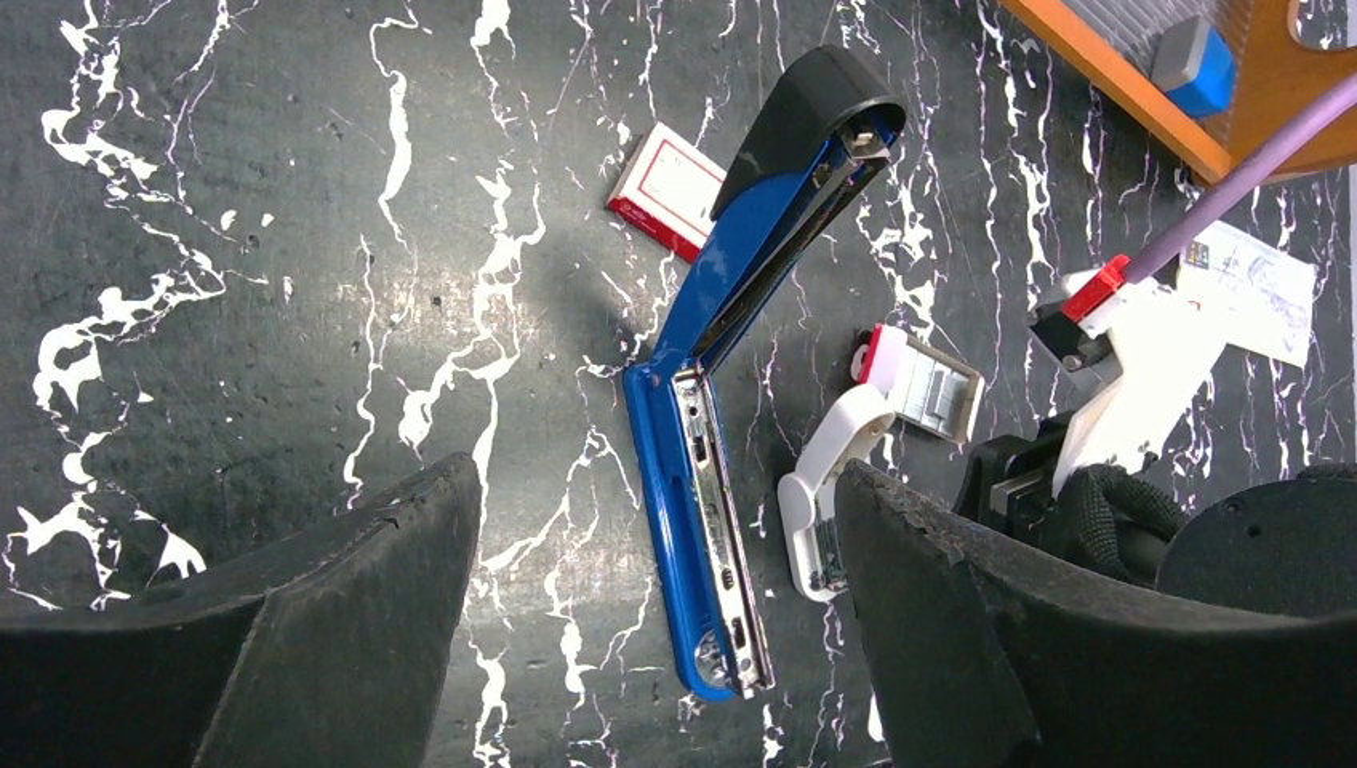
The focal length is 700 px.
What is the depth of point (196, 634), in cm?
6.0
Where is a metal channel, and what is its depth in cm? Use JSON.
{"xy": [716, 536], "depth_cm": 28.2}
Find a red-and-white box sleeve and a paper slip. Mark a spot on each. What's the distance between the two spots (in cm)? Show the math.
Red-and-white box sleeve: pixel (664, 189), depth ~ 28.8 cm
Paper slip: pixel (1256, 280), depth ~ 51.0 cm
Gap in the image plane ~ 44.2 cm
Depth gap = 51.0 - 28.8 = 22.2 cm
Total distance = sqrt(gap in the image plane**2 + depth gap**2) = sqrt(44.2**2 + 22.2**2) = 49.5 cm
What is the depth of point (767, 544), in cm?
32.7
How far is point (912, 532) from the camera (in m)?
0.103
